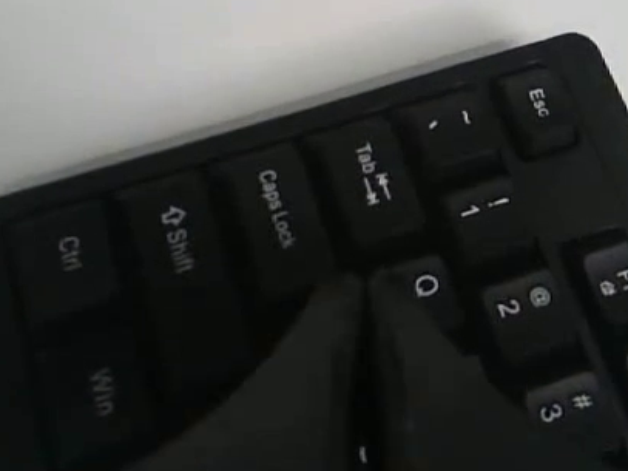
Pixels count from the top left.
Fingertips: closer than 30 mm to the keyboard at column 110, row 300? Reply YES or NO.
NO
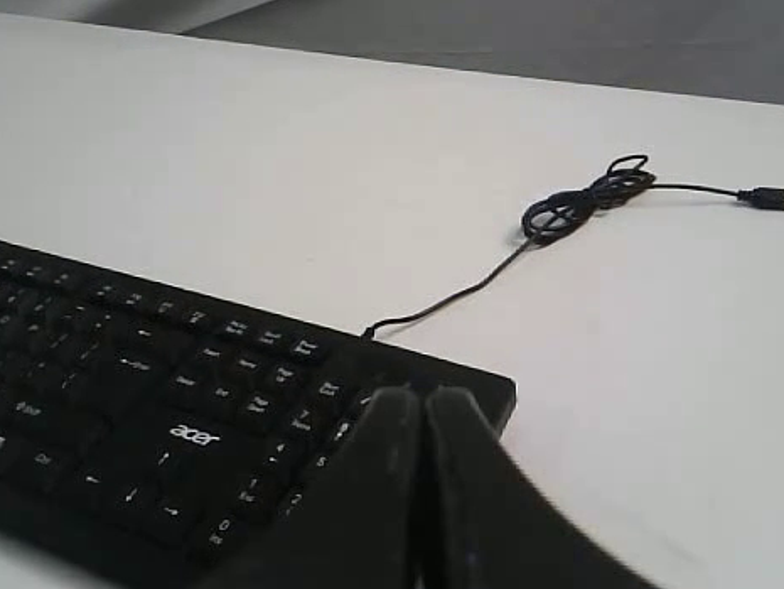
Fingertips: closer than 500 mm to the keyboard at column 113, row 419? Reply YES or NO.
YES
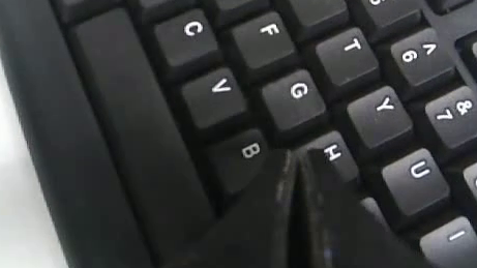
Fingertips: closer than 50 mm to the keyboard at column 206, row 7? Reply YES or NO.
NO
